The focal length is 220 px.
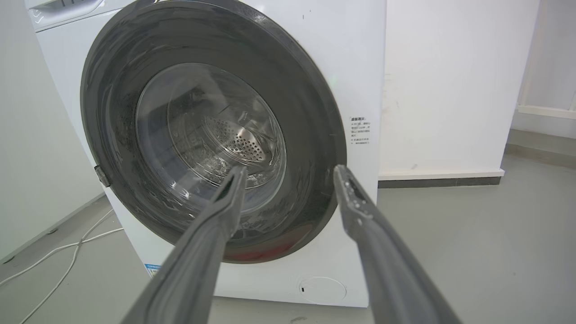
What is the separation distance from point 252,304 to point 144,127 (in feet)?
1.800

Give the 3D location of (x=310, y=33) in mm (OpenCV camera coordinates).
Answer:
(33, -177, 308)

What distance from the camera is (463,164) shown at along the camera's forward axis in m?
0.844

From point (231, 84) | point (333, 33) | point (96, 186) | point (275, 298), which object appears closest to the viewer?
point (333, 33)

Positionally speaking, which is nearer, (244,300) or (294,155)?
(294,155)

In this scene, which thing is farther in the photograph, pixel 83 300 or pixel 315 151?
pixel 83 300

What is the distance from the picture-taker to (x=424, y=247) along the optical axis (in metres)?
0.707

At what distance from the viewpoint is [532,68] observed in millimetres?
801

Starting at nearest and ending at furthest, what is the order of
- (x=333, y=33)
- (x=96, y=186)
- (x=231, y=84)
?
(x=333, y=33), (x=231, y=84), (x=96, y=186)

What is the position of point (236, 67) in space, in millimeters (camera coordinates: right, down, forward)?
(-73, -135, 324)

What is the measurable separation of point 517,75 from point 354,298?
0.853 metres

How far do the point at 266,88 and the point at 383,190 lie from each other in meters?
0.837

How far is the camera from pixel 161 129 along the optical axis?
0.443 metres

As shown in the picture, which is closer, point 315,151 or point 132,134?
point 315,151

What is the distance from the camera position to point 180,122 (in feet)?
1.463

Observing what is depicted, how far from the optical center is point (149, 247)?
1.959ft

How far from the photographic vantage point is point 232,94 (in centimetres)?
39.3

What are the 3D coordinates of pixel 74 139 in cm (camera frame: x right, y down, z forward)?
(-103.2, -10.1, 104.3)

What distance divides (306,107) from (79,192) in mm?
1353

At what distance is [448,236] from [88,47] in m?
1.049

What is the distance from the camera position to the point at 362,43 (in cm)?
30.1

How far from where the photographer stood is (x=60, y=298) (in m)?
0.709

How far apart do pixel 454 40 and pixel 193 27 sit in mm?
773
